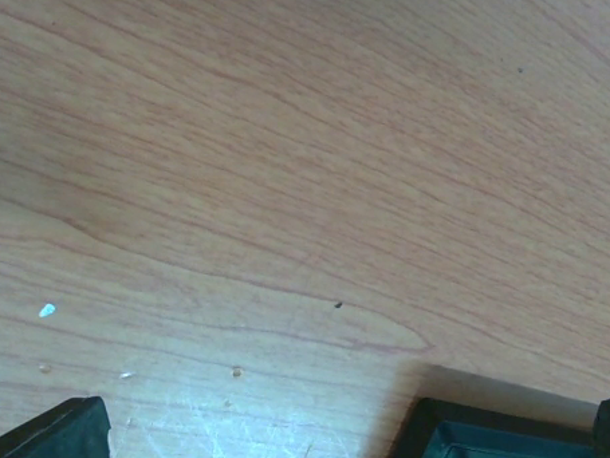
Prompt: Let me know the depth of pixel (512, 161).
[A] 48 mm [B] 154 mm [C] 27 mm [D] 86 mm
Response: [B]

Prompt: is pixel (217, 277) closer than 300 mm to the camera
[A] No [B] Yes
Response: [B]

Prompt: Measured from the camera, is pixel (314, 291) farther than pixel (563, 390)?
[A] Yes [B] No
Response: [B]

Prompt: What is the direct line distance between pixel (193, 77) and pixel (18, 95)?
[A] 5 mm [B] 37 mm [C] 19 mm [D] 9 mm
Response: [B]

Prompt: How far back from the lens is pixel (83, 371)?
[A] 67 mm [B] 137 mm
Response: [B]

Prompt: Estimate depth: pixel (193, 77).
[A] 398 mm [B] 223 mm [C] 125 mm
Response: [C]

Prompt: I'd like the distance from the camera to pixel (18, 95).
[A] 117 mm [B] 54 mm [C] 549 mm [D] 254 mm
Response: [A]

